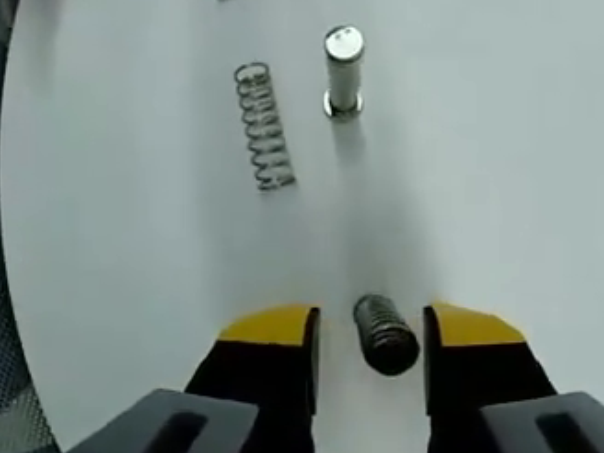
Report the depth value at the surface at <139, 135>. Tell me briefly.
From the lens, the surface at <139, 135> is about 169mm away.
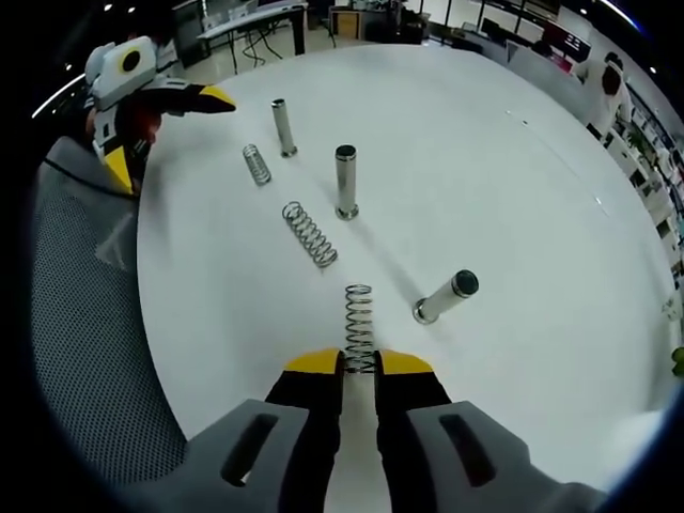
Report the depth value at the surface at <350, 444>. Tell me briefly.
From the lens, the surface at <350, 444> is about 97mm away.
